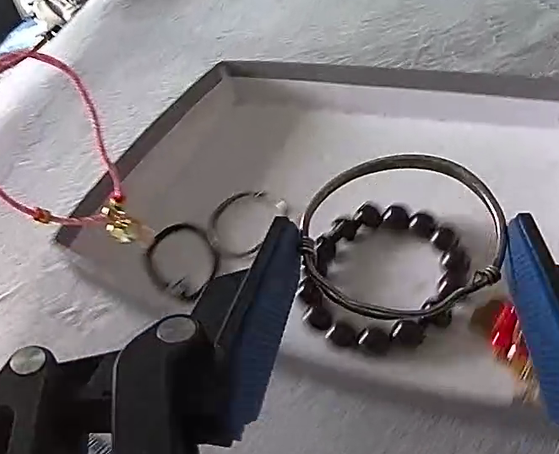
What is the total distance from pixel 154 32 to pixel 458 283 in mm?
435

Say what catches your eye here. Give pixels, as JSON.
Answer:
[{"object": "small gold charm", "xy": [122, 222]}, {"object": "pink cord bracelet", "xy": [13, 142]}, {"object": "thin silver wire bangle", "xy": [405, 171]}]

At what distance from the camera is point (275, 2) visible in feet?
1.624

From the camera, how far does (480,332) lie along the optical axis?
0.213 metres

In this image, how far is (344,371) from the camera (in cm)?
22.5

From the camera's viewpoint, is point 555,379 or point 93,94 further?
point 93,94

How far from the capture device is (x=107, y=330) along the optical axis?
0.283m

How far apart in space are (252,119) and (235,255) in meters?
0.122

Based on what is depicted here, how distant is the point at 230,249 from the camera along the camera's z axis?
29.4cm

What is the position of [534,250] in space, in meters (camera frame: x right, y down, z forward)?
(0.051, 0.006, 0.098)

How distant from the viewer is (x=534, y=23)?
34.9 centimetres

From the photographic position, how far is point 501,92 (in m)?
0.274

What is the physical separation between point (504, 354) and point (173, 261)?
0.603ft

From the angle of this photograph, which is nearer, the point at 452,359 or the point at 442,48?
the point at 452,359

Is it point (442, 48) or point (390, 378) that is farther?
point (442, 48)

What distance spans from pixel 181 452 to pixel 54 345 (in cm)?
25.5

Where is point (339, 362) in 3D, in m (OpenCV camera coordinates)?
(0.024, 0.061, 0.228)

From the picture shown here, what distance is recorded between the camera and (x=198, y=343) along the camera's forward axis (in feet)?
0.274
